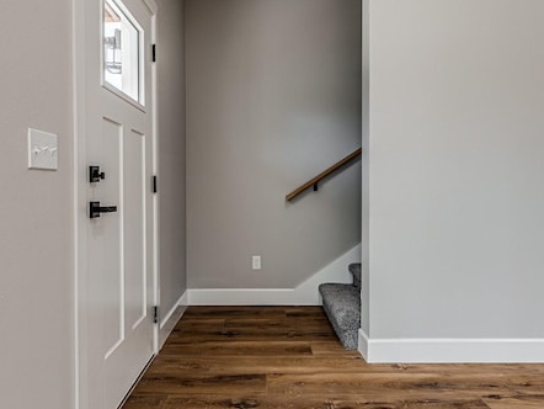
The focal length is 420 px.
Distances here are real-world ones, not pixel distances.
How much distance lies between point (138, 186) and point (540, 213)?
6.98 feet

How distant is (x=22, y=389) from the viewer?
1042 mm

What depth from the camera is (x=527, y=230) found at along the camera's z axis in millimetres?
2323

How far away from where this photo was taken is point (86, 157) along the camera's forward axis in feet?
4.67

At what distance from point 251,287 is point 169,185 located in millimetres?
1148

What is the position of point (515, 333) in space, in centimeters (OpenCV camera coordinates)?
(131, 69, 233)

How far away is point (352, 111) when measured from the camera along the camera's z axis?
341 centimetres

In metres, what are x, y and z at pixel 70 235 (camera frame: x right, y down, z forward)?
(-0.64, 0.10, 1.31)

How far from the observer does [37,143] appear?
1101mm

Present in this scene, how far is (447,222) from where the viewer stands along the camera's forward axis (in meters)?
2.31

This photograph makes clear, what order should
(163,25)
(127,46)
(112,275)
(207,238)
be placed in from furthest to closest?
1. (207,238)
2. (163,25)
3. (127,46)
4. (112,275)

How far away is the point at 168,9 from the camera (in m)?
2.71

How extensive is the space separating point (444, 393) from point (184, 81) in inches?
106

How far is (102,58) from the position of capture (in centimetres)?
159

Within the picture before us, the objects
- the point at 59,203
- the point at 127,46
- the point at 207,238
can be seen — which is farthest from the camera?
the point at 207,238

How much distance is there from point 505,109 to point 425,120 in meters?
0.43

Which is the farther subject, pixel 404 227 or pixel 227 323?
pixel 227 323

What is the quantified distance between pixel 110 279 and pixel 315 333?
1.52 meters

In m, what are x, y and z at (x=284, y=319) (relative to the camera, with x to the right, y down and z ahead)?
(0.09, 0.83, 3.04)

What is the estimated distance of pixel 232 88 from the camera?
337 cm

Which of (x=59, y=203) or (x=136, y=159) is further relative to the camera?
(x=136, y=159)

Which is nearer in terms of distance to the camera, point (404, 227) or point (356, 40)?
point (404, 227)

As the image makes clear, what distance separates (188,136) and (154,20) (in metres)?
1.14
